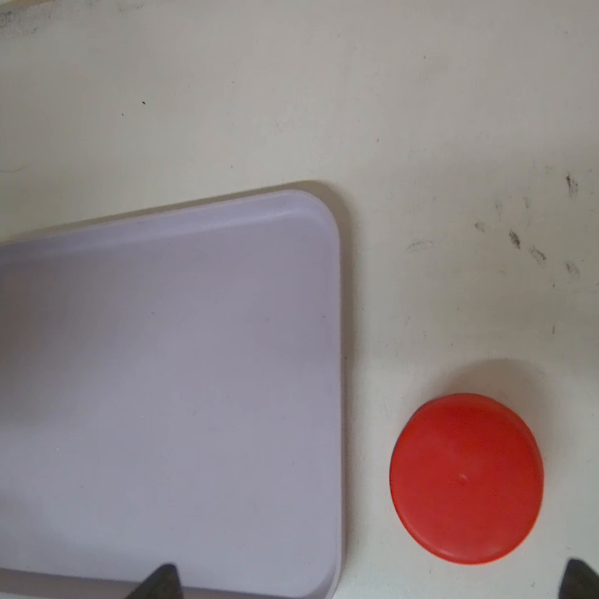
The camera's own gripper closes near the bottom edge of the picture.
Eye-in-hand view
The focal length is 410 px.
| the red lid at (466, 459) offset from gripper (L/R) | 45 mm to the right |
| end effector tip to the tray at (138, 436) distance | 213 mm |
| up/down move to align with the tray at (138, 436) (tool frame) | 68 mm down |
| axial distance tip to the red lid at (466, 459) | 78 mm |
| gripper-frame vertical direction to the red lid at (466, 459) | down |
